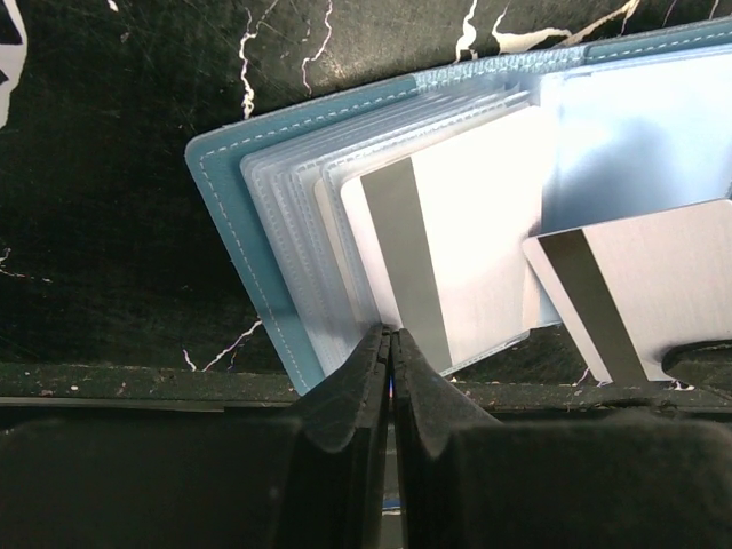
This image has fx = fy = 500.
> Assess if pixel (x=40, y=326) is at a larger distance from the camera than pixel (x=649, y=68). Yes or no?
Yes.
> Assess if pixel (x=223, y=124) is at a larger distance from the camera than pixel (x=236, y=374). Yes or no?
No.
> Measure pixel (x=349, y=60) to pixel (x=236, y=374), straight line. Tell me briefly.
Roughly 11.2 cm in a straight line.
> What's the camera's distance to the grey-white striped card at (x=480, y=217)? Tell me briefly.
Depth: 13.2 cm.
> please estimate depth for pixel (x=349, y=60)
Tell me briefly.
About 11.7 cm from the camera.
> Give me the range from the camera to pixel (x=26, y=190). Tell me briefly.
Roughly 11.8 cm.
